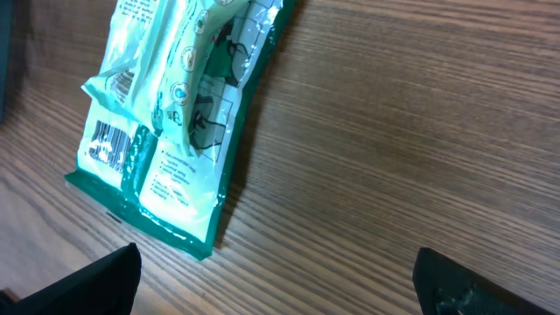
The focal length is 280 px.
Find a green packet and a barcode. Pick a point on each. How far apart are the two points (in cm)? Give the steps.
Green packet: pixel (158, 186), depth ≈ 20.2 cm
Barcode: pixel (111, 141), depth ≈ 21.3 cm
Gap across the image ≈ 5.2 cm
Depth gap = 21.3 - 20.2 = 1.1 cm
Straight-line distance = √(gap across the image² + depth gap²) = √(5.2² + 1.1²) = 5.3 cm
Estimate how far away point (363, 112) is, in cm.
15.8
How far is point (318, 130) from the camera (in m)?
0.17
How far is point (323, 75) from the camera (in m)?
0.17
